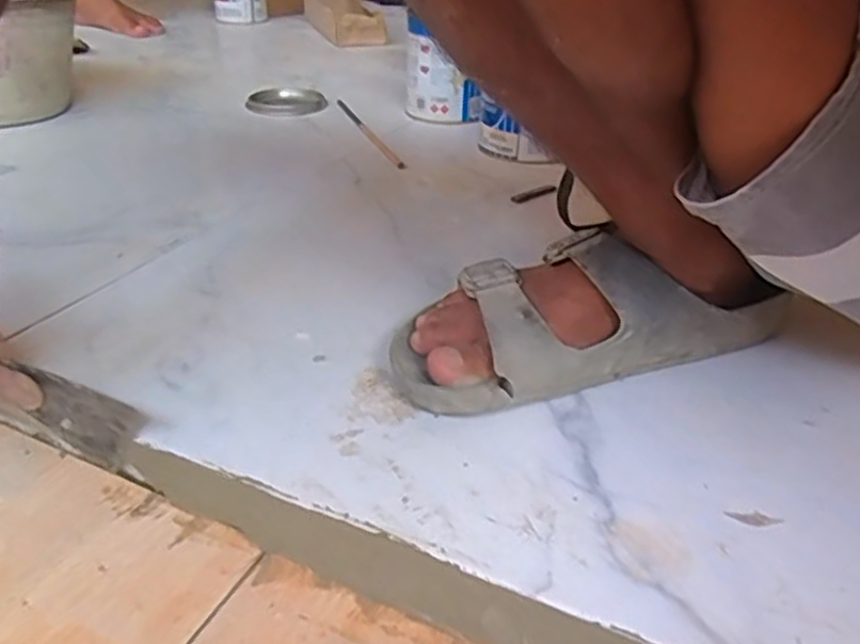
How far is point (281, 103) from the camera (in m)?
0.971
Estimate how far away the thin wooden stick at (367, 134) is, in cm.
86.9
